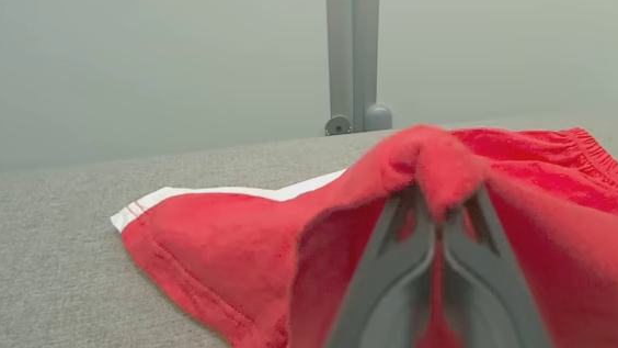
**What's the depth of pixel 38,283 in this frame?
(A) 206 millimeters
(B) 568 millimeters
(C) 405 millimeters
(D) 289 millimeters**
(D)

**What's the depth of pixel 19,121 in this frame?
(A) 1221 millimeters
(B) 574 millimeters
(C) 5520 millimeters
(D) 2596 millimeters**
(B)

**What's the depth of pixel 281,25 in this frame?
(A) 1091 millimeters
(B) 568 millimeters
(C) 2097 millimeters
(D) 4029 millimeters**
(B)

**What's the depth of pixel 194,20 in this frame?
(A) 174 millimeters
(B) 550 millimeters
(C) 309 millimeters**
(B)

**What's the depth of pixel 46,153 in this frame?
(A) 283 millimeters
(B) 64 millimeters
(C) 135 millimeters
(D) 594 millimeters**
(D)

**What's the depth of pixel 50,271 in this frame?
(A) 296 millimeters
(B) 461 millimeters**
(A)

